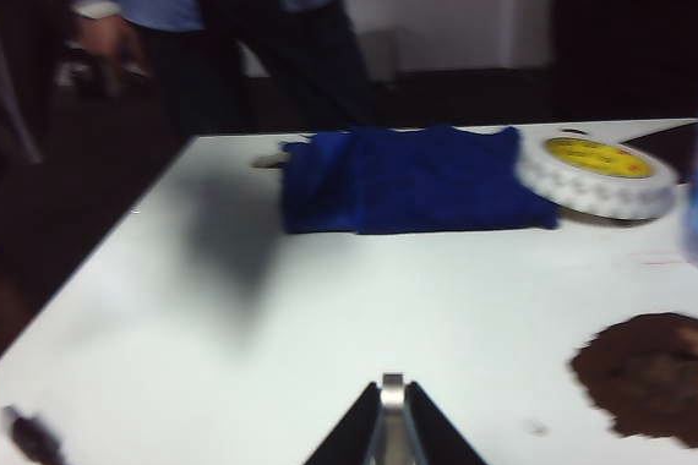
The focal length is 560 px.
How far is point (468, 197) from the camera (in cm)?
42.0
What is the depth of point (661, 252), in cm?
37.8
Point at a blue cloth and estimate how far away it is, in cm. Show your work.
Position in the image: (437, 179)
Opposite edges: (283, 183), (515, 176)
Apparent span = √((515 - 283)² + (183 - 176)²) = 232 px
Real span ≈ 19.7 cm
Distance from the camera = focal length × real span / apparent span = 560 × 19.7 / 232 = 47.6 cm
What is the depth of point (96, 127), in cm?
325.5
